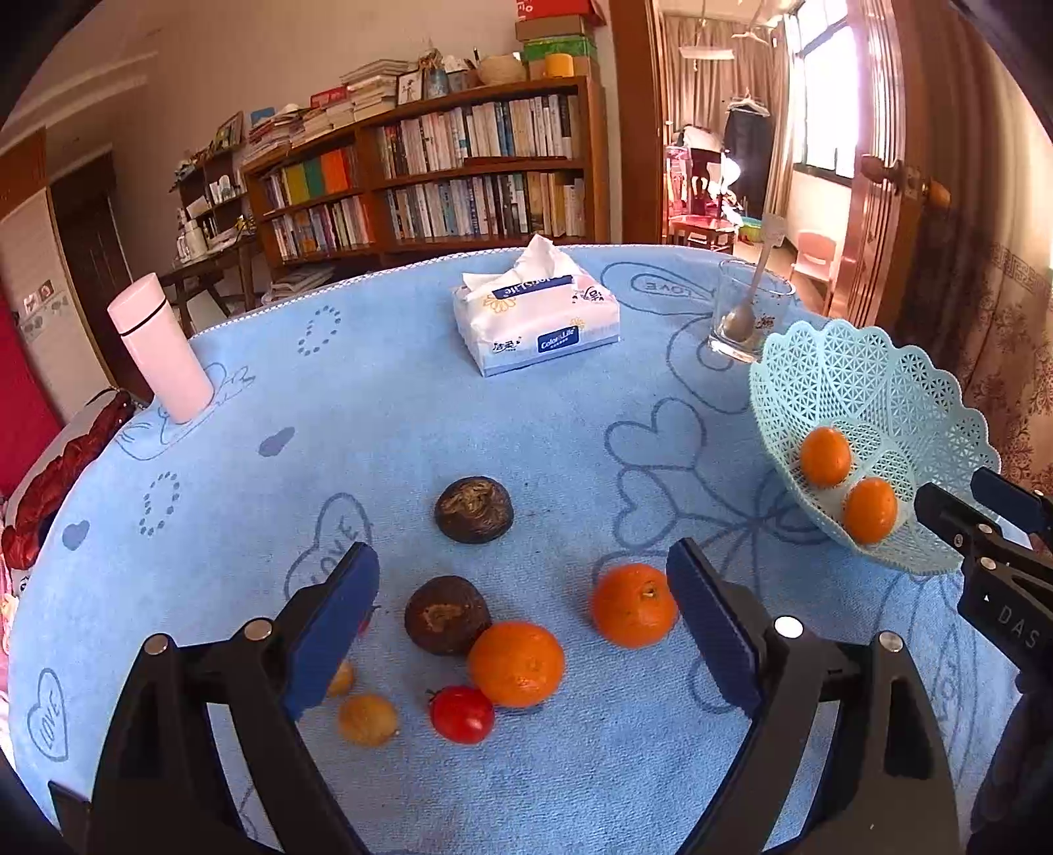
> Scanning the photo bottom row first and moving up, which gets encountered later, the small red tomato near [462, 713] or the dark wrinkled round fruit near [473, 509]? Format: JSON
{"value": "the dark wrinkled round fruit"}
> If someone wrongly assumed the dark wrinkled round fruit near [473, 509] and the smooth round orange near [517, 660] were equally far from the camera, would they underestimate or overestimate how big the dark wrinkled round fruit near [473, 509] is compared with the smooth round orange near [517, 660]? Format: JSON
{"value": "underestimate"}
